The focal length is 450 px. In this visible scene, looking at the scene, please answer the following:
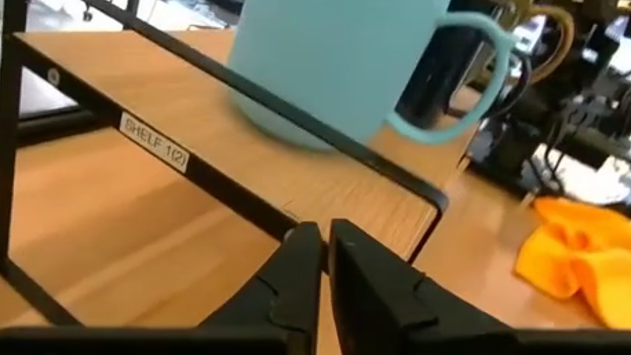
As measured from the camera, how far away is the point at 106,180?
0.37 metres

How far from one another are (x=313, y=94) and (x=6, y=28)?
14.3cm

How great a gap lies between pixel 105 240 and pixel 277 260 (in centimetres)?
27.1

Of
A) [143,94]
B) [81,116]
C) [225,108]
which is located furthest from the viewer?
[81,116]

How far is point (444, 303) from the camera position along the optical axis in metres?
0.07

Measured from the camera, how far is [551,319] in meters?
0.46

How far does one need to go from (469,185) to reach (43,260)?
581 millimetres

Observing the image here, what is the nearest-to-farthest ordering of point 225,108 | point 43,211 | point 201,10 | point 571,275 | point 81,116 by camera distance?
point 225,108, point 43,211, point 81,116, point 571,275, point 201,10

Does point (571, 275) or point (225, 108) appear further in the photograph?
point (571, 275)

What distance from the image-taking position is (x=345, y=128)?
0.20 meters

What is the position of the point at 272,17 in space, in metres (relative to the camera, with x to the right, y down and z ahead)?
(-0.018, -0.066, 0.181)

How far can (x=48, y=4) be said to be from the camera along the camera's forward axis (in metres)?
2.57

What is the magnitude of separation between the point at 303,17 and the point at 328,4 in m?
0.01

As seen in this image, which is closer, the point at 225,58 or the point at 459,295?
the point at 225,58

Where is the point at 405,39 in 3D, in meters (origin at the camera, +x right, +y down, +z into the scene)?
(0.037, -0.058, 0.187)

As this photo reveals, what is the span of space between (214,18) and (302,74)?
3316 millimetres

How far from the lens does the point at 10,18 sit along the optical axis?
0.19 meters

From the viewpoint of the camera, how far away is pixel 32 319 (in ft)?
0.79

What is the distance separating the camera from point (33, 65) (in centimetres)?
18.9

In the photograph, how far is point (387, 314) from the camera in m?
0.07

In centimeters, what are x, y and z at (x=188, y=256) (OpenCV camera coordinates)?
(-9.6, 5.9, 33.0)

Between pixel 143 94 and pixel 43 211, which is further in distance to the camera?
pixel 43 211

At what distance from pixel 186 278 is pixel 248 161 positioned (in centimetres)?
16.6
